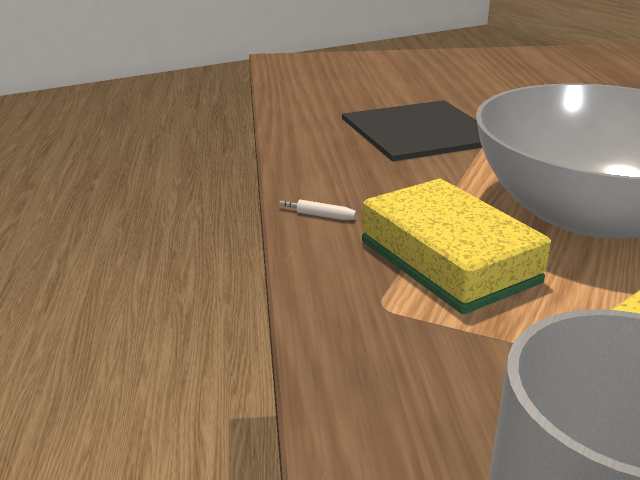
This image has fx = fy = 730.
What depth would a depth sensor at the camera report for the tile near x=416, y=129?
~23.8 inches

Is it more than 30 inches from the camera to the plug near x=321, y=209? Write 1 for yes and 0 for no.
0

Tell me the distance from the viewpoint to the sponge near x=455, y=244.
~15.3 inches

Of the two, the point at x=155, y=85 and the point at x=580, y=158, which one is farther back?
the point at x=155, y=85

